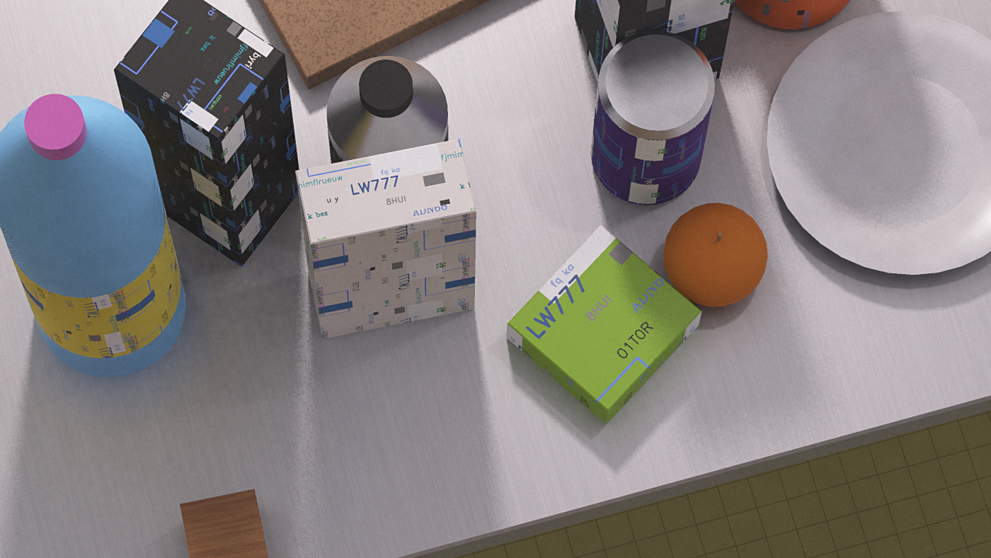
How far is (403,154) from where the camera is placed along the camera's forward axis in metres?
1.922

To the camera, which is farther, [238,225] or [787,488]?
[787,488]

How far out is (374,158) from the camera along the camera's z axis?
1921mm

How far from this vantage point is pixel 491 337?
207.6 cm

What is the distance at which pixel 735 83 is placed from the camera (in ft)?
6.977

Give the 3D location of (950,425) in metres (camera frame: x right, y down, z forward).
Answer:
(0.379, 0.122, 2.953)

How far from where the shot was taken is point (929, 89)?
2122 millimetres

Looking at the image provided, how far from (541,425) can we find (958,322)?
25.4 centimetres

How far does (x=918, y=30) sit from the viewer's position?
6.963ft

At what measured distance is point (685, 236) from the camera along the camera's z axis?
2043mm

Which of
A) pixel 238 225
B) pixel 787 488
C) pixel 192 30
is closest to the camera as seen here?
pixel 192 30

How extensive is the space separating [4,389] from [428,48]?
32.6cm

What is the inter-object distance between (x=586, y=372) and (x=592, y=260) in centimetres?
6.8

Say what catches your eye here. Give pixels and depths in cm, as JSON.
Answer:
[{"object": "bottle", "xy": [90, 234], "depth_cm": 183.8}, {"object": "box", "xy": [214, 124], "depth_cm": 188.1}]

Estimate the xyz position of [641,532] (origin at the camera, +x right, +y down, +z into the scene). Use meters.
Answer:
(0.121, 0.209, 2.922)

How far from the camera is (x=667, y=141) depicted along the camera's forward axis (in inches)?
78.46

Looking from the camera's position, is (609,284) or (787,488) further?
(787,488)

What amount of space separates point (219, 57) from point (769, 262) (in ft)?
1.261
